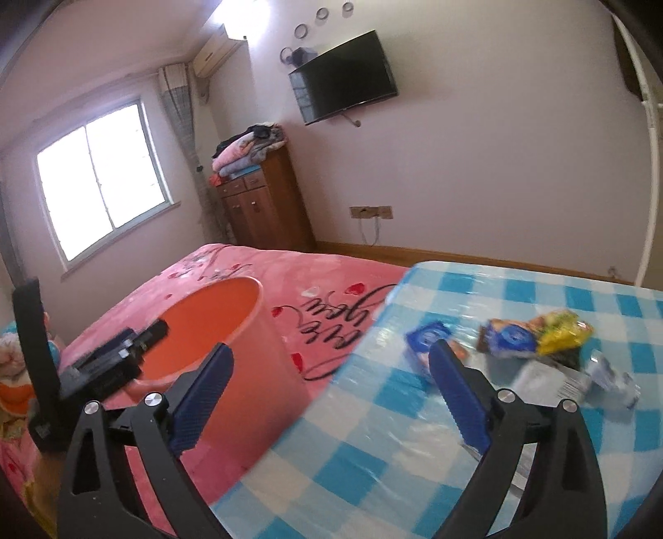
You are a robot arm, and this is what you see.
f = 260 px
Query: Measure how far the spot at pixel (371,203) and the spot at pixel (131,181) are from each other. Measure in feet. Number only.
Result: 7.9
Query: Measure how far the spot at pixel (183,406) and the spot at pixel (417,294) are from each other. Measure in feet. Number only.
Result: 1.3
Query: Measure how far the spot at pixel (468,457) and the spot at pixel (317,194) are from each other. Measure in feet. Number only.
Result: 6.5
